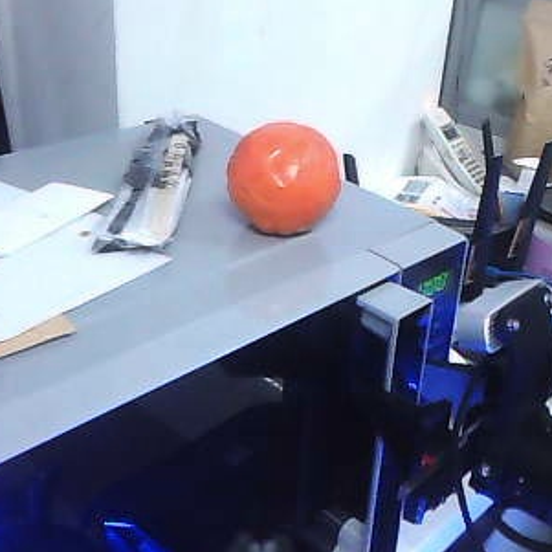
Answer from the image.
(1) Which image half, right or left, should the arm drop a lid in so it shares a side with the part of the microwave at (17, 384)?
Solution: Left.
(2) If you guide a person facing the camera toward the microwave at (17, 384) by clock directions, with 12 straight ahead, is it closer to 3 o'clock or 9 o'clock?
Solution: 3 o'clock.
